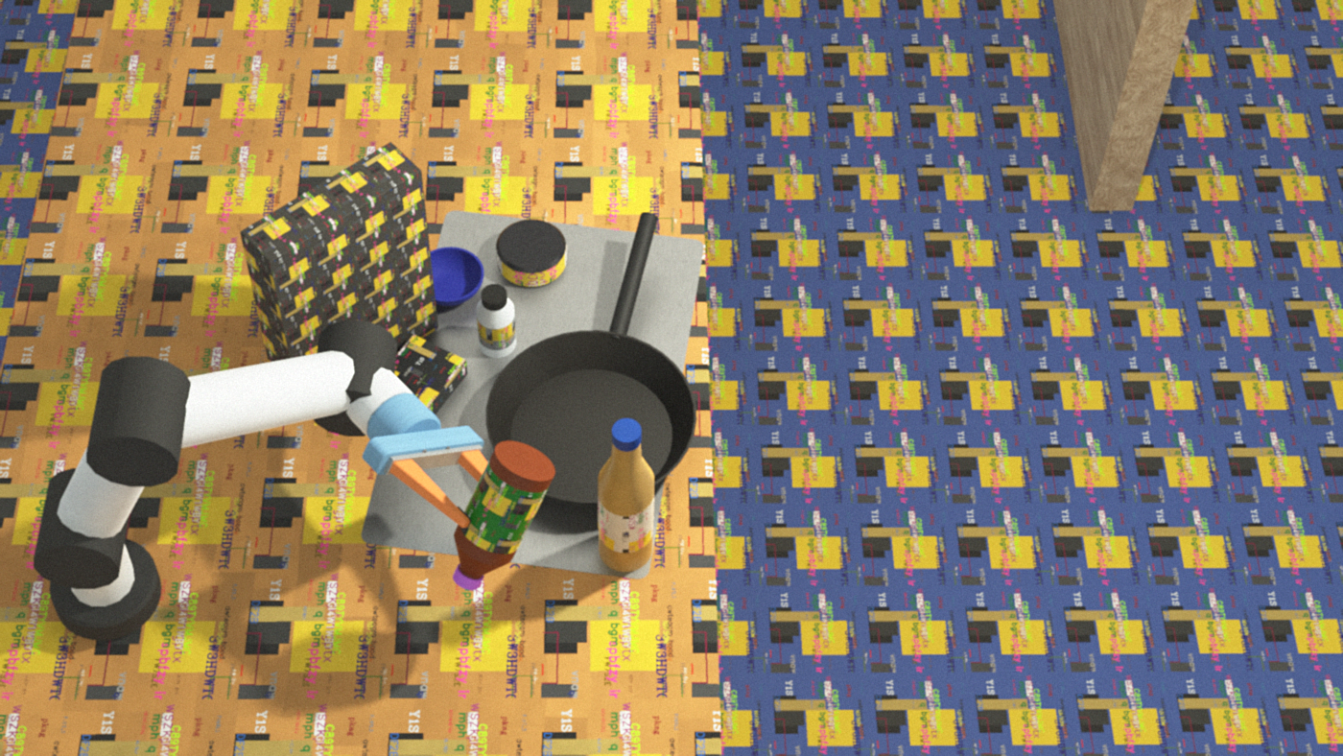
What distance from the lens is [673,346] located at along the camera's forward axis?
254.3 centimetres

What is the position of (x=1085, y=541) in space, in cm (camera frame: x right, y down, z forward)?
(67.8, 26.8, 349.9)

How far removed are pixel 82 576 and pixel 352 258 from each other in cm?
44.4

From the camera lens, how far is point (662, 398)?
248.8 cm

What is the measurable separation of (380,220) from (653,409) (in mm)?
394

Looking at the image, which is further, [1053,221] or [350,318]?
[1053,221]

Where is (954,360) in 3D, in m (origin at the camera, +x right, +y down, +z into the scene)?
(0.492, -0.031, 3.712)

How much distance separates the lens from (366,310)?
2.423 meters

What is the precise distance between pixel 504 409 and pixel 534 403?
4.4 centimetres

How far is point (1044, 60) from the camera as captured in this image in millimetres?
4145

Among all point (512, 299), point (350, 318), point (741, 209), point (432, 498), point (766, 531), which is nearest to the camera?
point (432, 498)

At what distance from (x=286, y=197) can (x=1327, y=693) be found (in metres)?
1.801

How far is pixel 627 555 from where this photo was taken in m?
2.331

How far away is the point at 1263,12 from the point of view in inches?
166.79

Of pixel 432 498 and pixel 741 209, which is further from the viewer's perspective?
pixel 741 209

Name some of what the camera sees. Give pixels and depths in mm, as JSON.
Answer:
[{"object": "box", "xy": [429, 371], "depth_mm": 2478}]

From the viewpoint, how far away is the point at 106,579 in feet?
7.241

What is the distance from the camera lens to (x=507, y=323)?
2.484m
